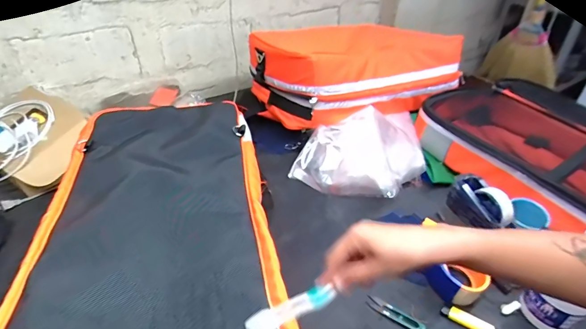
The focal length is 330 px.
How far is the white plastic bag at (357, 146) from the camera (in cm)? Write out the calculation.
Edges: (293, 162), (426, 168)
Real span ~ 33.5 cm
Span in pixels = sqrt((426 - 293)**2 + (168 - 162)**2) = 133 px
Distance = focal length * real span / span in pixels = 330 * 33.5 / 133 = 83.1 cm
